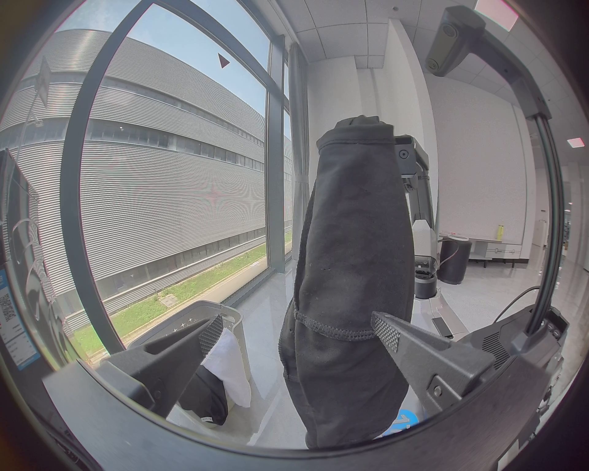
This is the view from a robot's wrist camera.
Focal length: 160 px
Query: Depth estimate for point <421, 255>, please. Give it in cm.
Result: 37.1 cm
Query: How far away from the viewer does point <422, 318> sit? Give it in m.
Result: 0.339 m
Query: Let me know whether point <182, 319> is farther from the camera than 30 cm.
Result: Yep
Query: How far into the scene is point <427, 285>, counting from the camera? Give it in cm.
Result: 36.5 cm
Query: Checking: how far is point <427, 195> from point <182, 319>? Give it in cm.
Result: 84.6 cm
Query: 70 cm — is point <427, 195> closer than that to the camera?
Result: Yep
